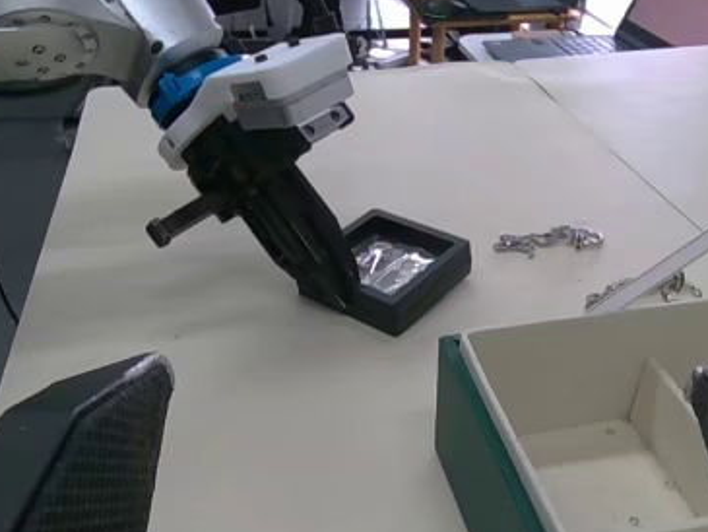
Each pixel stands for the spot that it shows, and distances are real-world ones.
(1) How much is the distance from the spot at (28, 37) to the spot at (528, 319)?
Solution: Approximately 0.27m
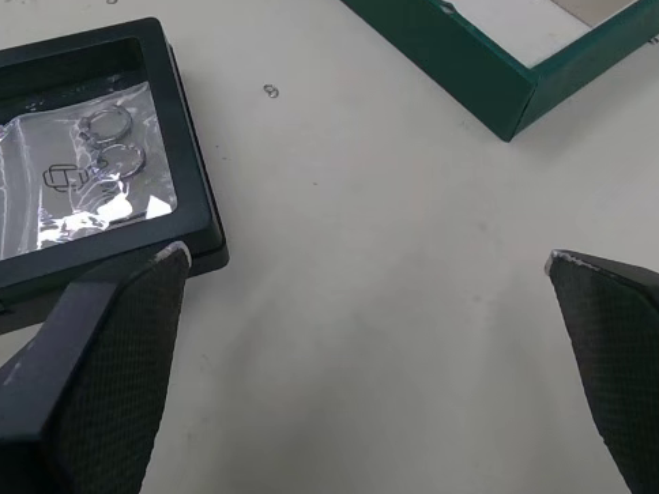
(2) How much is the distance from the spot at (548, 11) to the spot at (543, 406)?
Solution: Approximately 0.12m
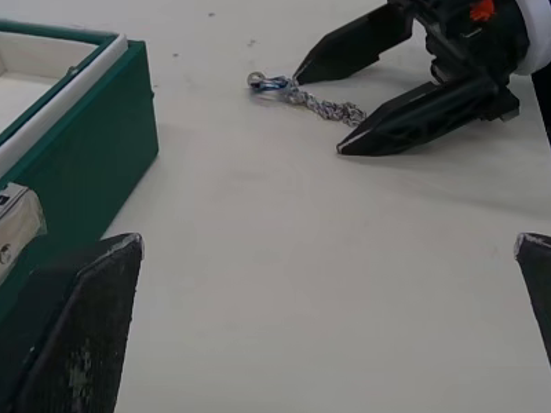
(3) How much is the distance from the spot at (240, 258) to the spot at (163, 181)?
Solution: Approximately 0.06m
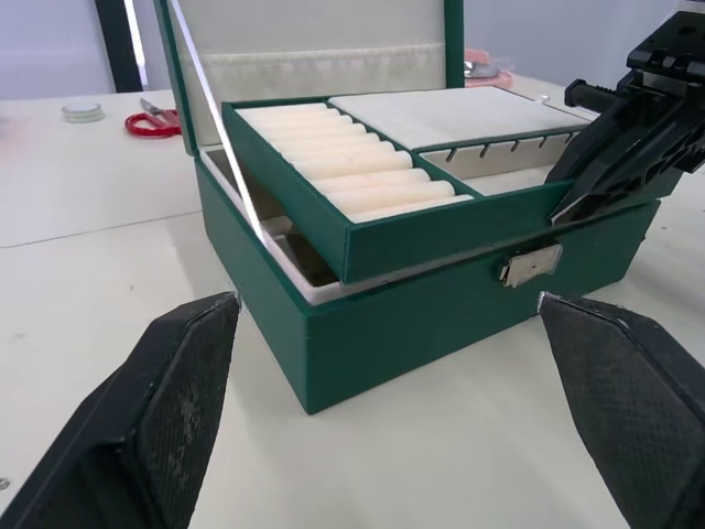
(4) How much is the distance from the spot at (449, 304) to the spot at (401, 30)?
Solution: Approximately 0.24m
